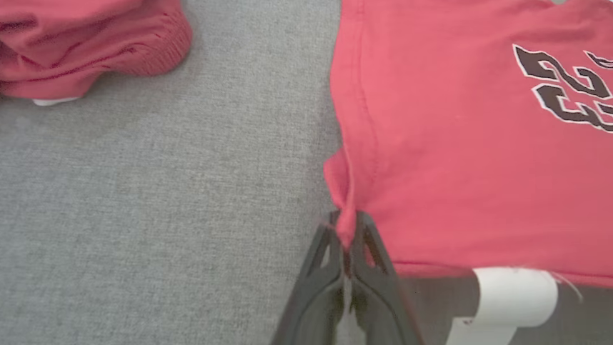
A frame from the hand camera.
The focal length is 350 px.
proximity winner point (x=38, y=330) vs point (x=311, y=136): point (x=38, y=330)
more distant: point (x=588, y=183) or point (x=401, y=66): point (x=401, y=66)
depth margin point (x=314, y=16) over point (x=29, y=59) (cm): 8.1
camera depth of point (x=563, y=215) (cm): 16.6
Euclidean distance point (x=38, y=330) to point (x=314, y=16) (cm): 23.8
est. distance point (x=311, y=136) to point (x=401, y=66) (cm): 8.5
